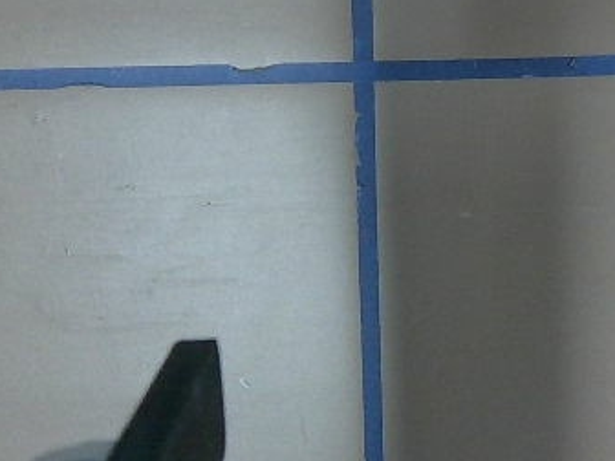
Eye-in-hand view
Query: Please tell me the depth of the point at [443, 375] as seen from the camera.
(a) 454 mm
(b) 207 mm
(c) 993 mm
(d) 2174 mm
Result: a
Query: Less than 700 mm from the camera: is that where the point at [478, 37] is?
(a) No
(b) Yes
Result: b
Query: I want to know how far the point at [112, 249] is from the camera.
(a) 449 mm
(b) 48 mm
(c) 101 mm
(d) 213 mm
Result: a
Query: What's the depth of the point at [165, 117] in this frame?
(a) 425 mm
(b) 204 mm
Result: a
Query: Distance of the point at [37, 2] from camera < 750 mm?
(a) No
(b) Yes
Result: b
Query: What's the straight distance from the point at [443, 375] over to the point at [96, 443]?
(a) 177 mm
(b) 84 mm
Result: a
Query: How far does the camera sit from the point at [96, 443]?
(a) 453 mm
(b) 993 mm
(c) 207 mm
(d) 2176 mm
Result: a
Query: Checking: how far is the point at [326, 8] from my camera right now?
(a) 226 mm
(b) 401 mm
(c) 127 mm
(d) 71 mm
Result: b
